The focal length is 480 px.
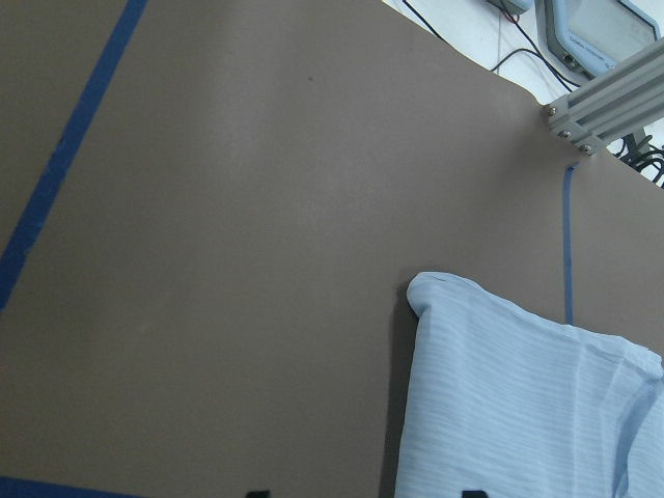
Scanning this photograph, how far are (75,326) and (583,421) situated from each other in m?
0.372

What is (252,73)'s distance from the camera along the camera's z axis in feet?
1.067

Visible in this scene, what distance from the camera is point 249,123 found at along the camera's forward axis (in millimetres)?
313

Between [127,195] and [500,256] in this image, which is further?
[500,256]

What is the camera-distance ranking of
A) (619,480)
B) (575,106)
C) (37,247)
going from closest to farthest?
(37,247) < (619,480) < (575,106)

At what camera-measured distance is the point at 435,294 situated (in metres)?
0.329

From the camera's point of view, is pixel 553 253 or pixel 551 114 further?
pixel 551 114

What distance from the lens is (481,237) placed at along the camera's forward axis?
15.41 inches

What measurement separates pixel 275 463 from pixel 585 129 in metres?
0.418

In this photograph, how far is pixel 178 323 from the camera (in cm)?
25.6

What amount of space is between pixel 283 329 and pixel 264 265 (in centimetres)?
4.0

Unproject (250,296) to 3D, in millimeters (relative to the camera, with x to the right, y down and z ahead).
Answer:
(-48, 26, 280)

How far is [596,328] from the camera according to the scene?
16.99 inches

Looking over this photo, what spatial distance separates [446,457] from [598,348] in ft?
0.620

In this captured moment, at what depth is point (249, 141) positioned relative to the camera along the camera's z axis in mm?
309

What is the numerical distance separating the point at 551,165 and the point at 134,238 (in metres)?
0.389

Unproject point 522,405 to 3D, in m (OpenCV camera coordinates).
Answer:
(0.141, 0.114, 0.359)

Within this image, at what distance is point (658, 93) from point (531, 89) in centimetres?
29.3

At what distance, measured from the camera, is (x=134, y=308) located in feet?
0.810

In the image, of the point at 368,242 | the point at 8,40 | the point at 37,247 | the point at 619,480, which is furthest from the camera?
the point at 619,480

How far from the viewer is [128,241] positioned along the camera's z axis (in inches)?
10.03

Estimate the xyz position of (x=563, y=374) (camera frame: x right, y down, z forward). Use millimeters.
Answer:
(187, 99, 389)

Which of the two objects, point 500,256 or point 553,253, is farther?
point 553,253
